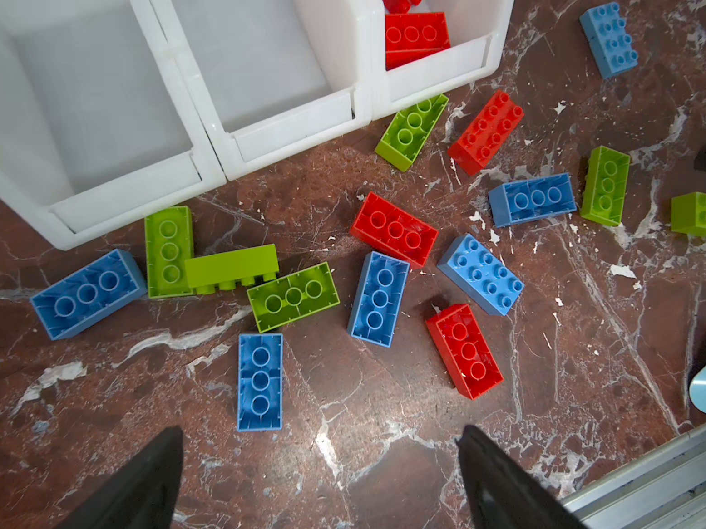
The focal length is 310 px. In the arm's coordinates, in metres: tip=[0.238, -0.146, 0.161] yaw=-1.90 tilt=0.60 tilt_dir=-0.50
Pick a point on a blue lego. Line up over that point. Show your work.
Blue lego: pixel (259, 382)
Going straight down, the gripper lands at: (295, 363)
Offset right in the picture ≈ -0.026 m
Offset up in the picture ≈ -0.009 m
Picture right, in the arm's axes = (cos(yaw), sin(yaw)) = (cos(-1.90), sin(-1.90)) = (-0.323, -0.946)
Picture up, in the arm's axes = (-sin(yaw), cos(yaw)) = (0.946, -0.323)
Move = offset right * picture right + offset up * picture up = -0.026 * (-0.323, -0.946) + (-0.009) * (0.946, -0.323) = (0.000, 0.028) m
New position = tip + move = (0.238, -0.146) + (0.000, 0.028) = (0.238, -0.118) m
Length of the move = sqrt(0.000^2 + 0.028^2) = 0.028 m
Lined up already (within 0.02 m)? 0.028 >= 0.02, so no
